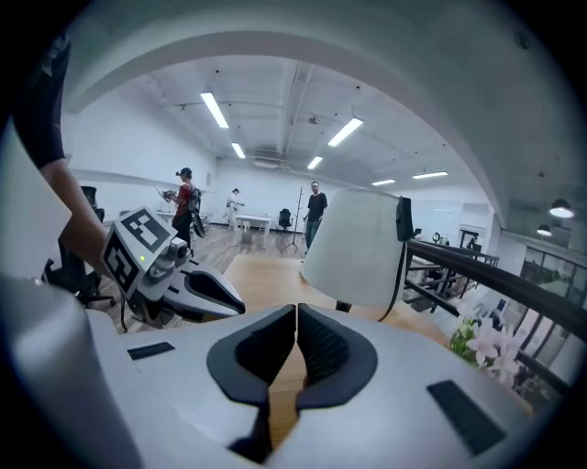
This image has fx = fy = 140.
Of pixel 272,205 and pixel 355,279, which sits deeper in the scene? pixel 272,205
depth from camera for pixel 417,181 4.67 metres
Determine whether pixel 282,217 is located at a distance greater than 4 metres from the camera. yes
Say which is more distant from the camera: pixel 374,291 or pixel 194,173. pixel 194,173
